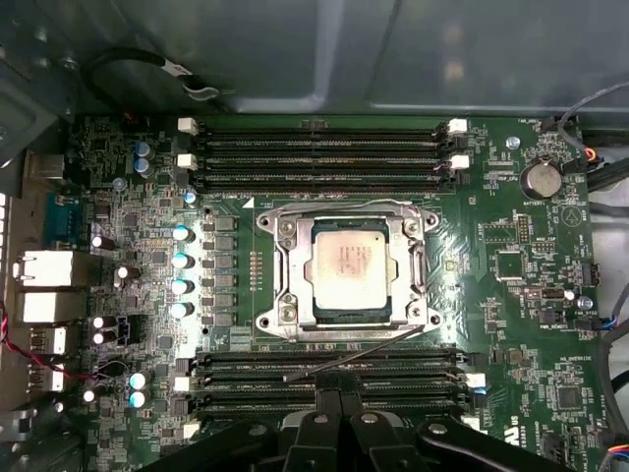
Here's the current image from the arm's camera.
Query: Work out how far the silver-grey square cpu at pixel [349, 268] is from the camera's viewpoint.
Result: 0.210m.
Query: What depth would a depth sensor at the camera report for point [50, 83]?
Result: 0.166m.
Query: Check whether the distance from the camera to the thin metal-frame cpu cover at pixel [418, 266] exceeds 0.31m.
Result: Nope.
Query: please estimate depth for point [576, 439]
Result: 0.212m.
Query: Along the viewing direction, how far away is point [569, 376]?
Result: 0.216m.
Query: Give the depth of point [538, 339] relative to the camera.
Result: 0.217m.
